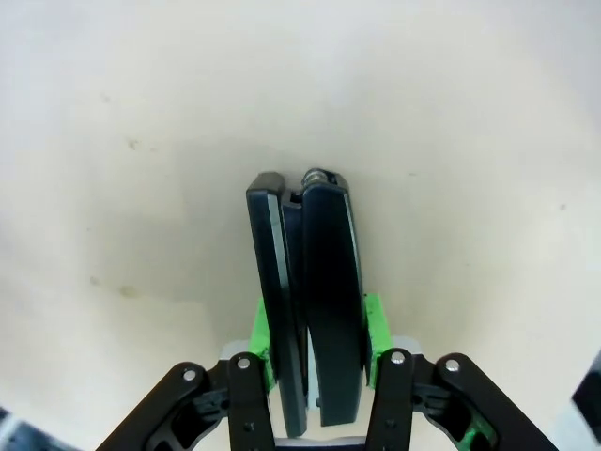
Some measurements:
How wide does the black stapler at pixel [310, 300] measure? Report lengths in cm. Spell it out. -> four centimetres
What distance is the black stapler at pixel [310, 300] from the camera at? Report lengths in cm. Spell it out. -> twelve centimetres
